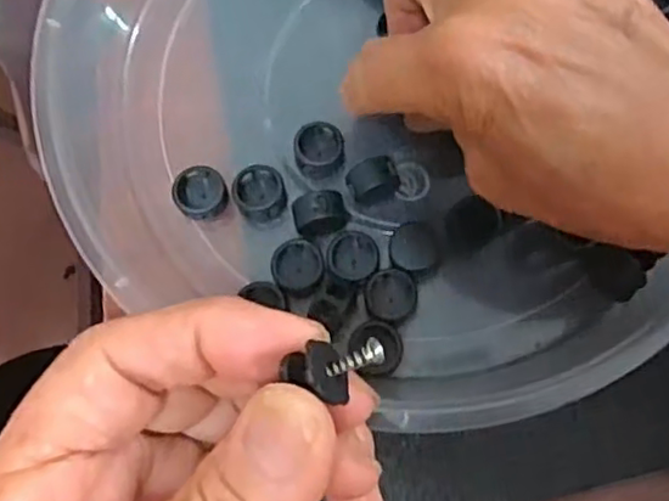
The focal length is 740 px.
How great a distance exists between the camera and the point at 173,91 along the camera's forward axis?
27.5cm

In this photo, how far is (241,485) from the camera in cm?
14.9

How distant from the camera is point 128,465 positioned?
16.8 cm

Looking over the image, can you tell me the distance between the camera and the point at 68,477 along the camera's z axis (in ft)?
0.51

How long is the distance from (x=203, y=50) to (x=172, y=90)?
20 millimetres

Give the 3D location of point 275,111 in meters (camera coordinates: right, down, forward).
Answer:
(-0.021, -0.051, 0.271)

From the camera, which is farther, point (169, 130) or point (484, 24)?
point (169, 130)

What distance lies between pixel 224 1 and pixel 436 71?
137mm

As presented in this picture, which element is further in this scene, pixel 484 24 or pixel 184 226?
pixel 184 226

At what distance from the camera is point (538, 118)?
16.9 centimetres

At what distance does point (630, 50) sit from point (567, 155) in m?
0.03

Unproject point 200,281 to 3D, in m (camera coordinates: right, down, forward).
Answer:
(-0.044, 0.009, 0.256)

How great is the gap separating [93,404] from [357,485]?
0.06 m

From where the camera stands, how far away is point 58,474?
15.4 cm

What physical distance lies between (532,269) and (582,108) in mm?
95

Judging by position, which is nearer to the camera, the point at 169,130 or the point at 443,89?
the point at 443,89

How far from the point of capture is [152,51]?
0.28 meters

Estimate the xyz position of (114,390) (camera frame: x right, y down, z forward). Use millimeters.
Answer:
(-43, 27, 158)

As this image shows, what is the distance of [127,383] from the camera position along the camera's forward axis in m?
0.16

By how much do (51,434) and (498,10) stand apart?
0.13 metres

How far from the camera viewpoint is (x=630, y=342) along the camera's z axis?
21.6 cm
